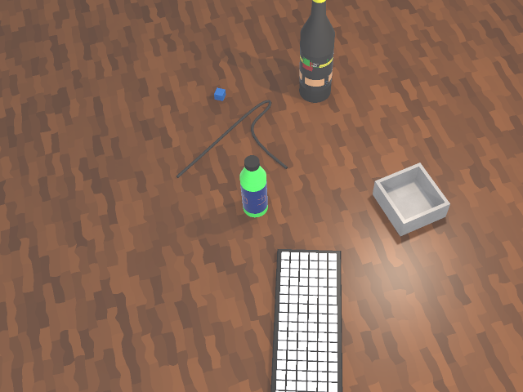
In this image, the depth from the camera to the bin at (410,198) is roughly 1.46 metres.
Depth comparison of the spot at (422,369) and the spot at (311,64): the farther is the spot at (311,64).
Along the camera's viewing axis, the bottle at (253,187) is 1.35 metres out.
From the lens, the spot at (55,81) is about 1.69 metres away.
